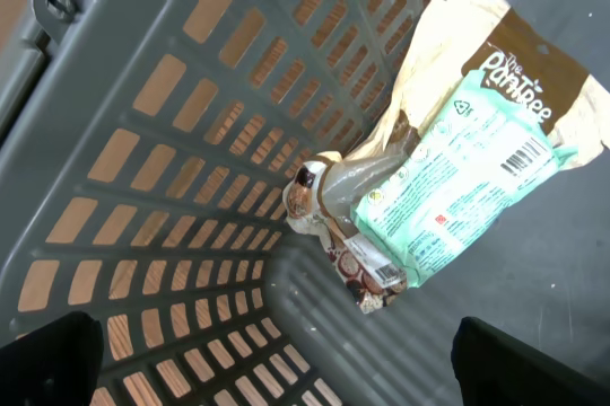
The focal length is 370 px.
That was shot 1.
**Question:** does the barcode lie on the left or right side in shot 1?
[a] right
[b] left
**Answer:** [a] right

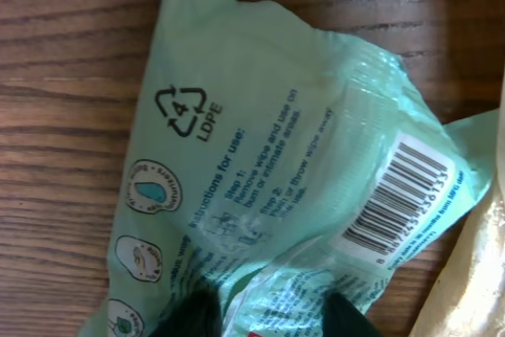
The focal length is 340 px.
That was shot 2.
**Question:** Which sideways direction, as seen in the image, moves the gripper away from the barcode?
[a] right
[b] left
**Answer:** [b] left

